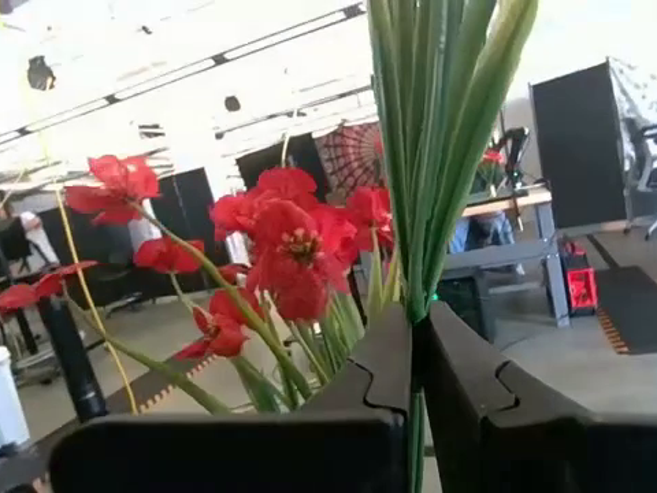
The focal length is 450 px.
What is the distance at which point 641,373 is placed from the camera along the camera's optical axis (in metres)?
1.917

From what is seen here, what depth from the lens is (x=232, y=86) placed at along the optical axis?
381.1 cm

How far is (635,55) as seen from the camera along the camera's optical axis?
3.329 m

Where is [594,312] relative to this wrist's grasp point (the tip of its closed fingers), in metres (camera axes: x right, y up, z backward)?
(1.690, -0.408, -2.580)

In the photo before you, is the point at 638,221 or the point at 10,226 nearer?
the point at 638,221

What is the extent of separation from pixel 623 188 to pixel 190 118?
12.535 ft

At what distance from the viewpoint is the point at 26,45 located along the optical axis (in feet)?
12.309

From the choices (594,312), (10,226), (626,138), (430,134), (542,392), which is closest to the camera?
(542,392)

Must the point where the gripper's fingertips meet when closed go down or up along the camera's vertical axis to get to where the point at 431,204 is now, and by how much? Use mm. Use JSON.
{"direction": "up", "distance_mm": 28}

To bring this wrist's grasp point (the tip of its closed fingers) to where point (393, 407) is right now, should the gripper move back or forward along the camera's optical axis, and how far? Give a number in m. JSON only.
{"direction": "back", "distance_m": 0.048}

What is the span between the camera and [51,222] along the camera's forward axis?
4681 millimetres

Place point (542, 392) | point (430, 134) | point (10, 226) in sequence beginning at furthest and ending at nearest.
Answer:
point (10, 226), point (430, 134), point (542, 392)

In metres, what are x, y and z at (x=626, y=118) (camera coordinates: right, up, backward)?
(2.495, 1.076, -3.476)

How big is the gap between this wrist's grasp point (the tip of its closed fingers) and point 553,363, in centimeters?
251.7

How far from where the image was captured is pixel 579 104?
144.79 inches

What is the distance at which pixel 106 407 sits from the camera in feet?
9.501

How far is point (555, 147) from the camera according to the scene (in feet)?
12.674

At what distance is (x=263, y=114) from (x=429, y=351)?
3.969 metres

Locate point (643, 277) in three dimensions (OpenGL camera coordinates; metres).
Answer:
(2.292, -0.224, -2.996)

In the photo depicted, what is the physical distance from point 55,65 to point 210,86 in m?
1.238

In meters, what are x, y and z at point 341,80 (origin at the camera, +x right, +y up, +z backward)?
(0.114, 1.358, -3.638)

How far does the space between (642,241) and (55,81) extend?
17.499 feet

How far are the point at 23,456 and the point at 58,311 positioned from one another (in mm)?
1223

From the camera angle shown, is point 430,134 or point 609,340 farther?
point 609,340

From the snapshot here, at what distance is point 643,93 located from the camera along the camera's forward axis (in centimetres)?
335.9

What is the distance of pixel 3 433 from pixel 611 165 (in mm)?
5137

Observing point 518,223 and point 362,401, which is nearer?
point 362,401
